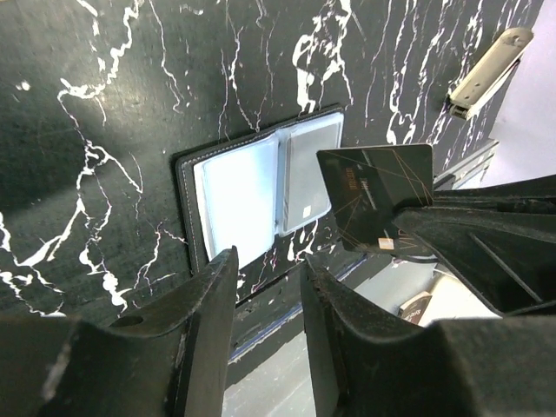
Pixel column 526, row 172 and pixel column 360, row 307: which of them is farther from the lens?
a) pixel column 526, row 172
b) pixel column 360, row 307
-> a)
How far does pixel column 368, row 285 lie from the point of view of this shot?
a) 29.4 centimetres
b) 8.6 centimetres
c) 15.9 centimetres
d) 54.2 centimetres
-> d)
How far from the camera would you say pixel column 360, row 288 is?
a) 52.1 centimetres
b) 24.4 centimetres
-> a)
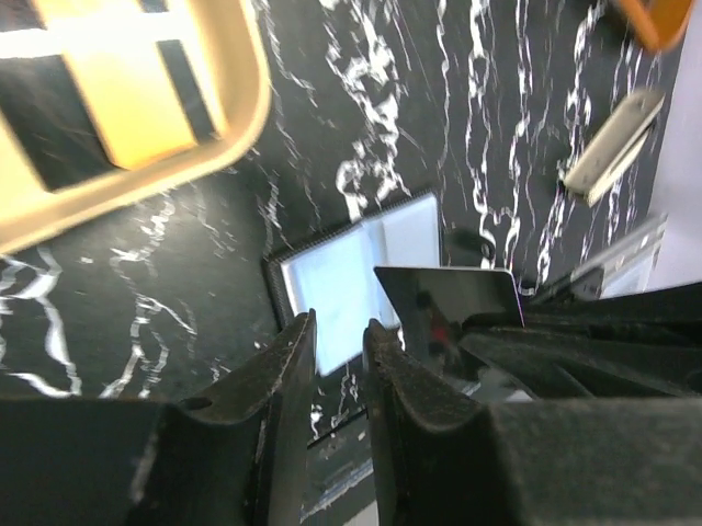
Pixel column 472, row 250 and pixel column 396, row 358: which of them is farther from the lens?
a) pixel column 396, row 358
b) pixel column 472, row 250
-> b)
How far does pixel column 104, row 271 lie from the point of view of this shot?
a) 11.8 centimetres
b) 22.0 centimetres
-> b)
How far from the camera would you say pixel column 235, row 19 is?
a) 12.2 centimetres
b) 18.6 centimetres
-> b)
